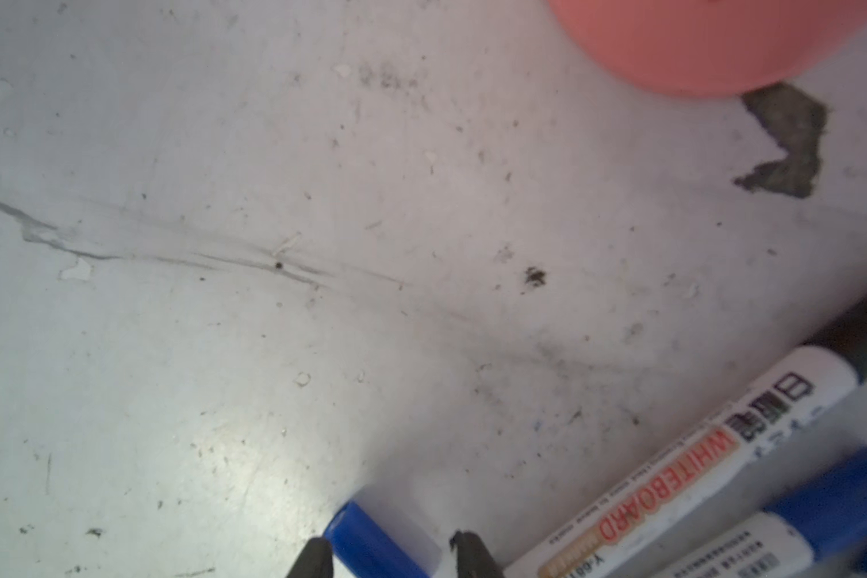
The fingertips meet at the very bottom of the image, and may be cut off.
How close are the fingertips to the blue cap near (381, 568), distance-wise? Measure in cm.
1.6
